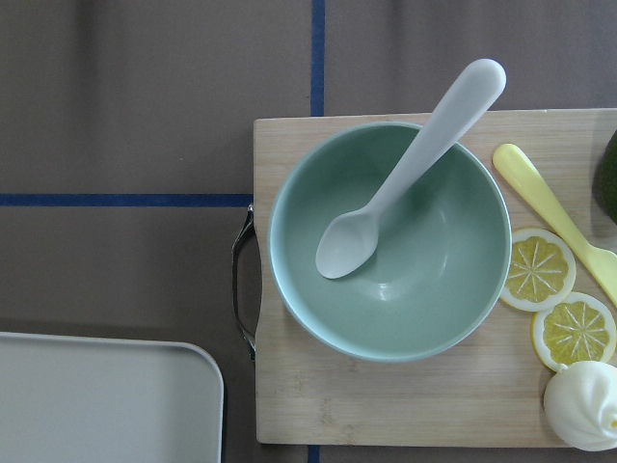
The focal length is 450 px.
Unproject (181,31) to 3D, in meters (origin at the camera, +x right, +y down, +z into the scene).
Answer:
(-0.101, -0.156, 0.350)

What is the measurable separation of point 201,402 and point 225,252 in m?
0.117

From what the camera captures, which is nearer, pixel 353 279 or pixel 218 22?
pixel 353 279

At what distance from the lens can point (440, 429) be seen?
0.319 metres

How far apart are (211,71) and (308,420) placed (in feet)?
0.897

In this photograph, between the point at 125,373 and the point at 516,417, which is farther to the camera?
the point at 125,373

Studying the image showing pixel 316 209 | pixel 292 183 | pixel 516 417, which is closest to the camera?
pixel 292 183

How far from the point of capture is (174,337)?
34.6 centimetres

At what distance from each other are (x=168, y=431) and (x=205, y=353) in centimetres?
6.9

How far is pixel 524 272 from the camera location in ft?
1.038

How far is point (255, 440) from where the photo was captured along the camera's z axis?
340mm

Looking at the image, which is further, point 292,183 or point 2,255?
point 2,255

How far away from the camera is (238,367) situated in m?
0.342

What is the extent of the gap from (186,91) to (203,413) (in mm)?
250

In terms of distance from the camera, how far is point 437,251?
292 mm

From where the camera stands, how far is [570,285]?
1.031ft

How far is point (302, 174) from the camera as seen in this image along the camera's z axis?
0.266 metres

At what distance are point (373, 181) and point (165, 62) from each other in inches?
7.58

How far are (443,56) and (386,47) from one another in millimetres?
44

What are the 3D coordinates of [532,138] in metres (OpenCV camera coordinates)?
(0.159, -0.066, 0.319)

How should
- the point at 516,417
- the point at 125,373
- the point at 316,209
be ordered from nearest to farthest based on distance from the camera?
the point at 316,209, the point at 516,417, the point at 125,373

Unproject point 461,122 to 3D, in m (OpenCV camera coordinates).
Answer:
(0.079, -0.057, 0.233)

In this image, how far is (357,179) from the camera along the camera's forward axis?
0.295 m
